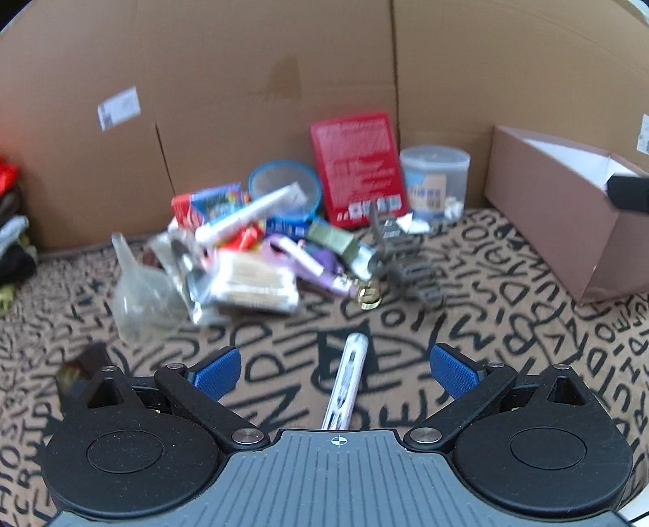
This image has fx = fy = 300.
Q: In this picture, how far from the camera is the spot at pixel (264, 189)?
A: It's 38.1 cm away.
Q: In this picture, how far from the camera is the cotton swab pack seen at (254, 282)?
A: It's 26.6 cm away.
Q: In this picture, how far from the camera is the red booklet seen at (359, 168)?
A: It's 35.3 cm away.
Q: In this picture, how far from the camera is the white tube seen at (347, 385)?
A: It's 19.2 cm away.
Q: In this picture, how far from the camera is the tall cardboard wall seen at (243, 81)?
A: It's 32.0 cm away.
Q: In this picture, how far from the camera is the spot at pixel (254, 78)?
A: It's 31.9 cm away.
